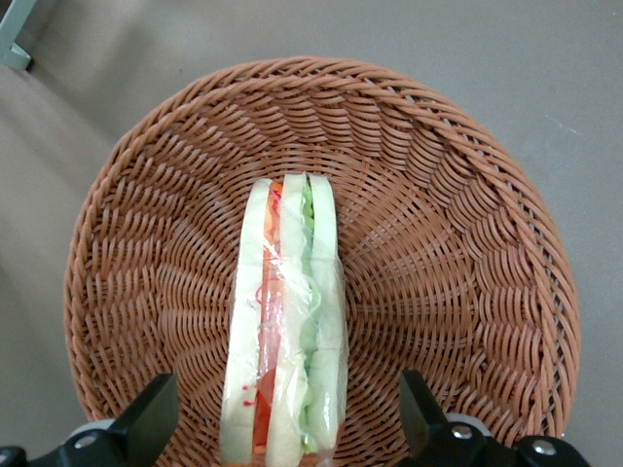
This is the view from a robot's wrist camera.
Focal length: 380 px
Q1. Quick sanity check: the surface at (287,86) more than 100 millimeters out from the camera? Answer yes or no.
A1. Yes.

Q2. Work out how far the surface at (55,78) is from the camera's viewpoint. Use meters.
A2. About 0.301 meters.

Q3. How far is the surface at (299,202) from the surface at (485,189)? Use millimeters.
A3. About 97 millimeters.

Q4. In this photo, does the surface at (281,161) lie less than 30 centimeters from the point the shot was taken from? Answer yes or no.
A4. Yes.

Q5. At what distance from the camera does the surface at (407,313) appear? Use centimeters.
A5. About 23.9 centimeters.

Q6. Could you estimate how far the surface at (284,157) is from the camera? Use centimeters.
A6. About 25.0 centimeters.

